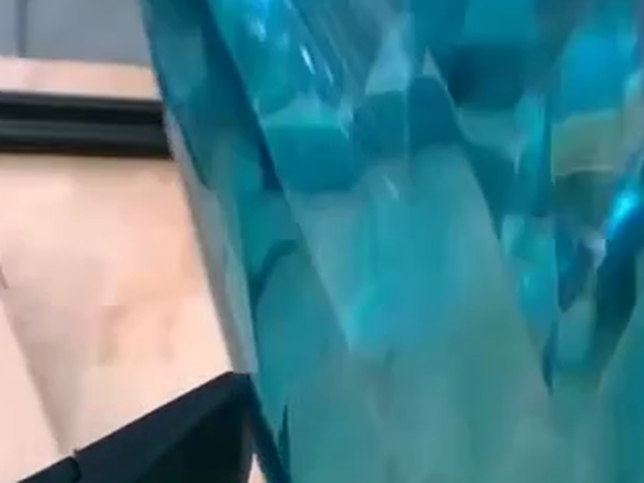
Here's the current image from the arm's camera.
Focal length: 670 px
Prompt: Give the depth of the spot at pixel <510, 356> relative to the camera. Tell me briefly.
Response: Roughly 7.2 centimeters from the viewpoint.

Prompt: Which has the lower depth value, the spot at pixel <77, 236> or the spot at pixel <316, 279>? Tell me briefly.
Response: Closer: the spot at pixel <316, 279>

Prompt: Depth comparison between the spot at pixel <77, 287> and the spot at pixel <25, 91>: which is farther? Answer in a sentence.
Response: The more distant is the spot at pixel <25, 91>.

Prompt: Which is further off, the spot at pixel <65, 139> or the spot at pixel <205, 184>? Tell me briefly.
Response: The spot at pixel <65, 139>, I'd say.

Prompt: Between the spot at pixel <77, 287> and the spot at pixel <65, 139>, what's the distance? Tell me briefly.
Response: Looks like 18.5 centimeters.

